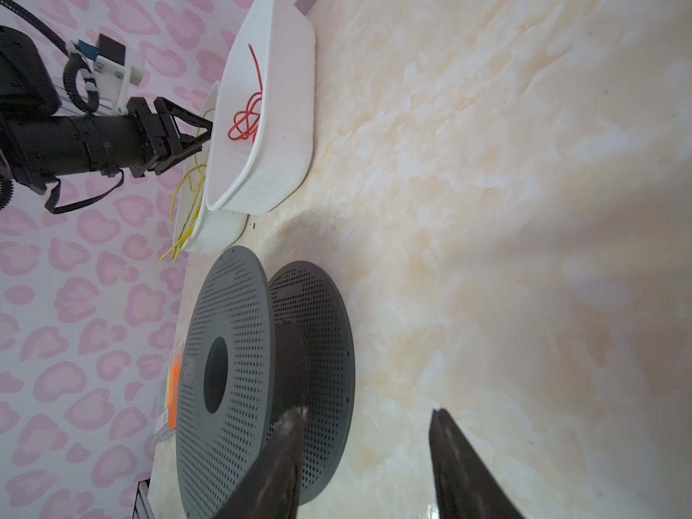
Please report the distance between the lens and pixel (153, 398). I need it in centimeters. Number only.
69
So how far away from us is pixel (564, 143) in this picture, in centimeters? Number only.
13
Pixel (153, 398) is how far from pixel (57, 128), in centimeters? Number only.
58
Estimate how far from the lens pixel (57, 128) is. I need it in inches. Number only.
13
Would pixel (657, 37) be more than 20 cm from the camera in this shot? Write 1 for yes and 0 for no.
0
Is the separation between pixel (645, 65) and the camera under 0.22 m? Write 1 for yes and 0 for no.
1
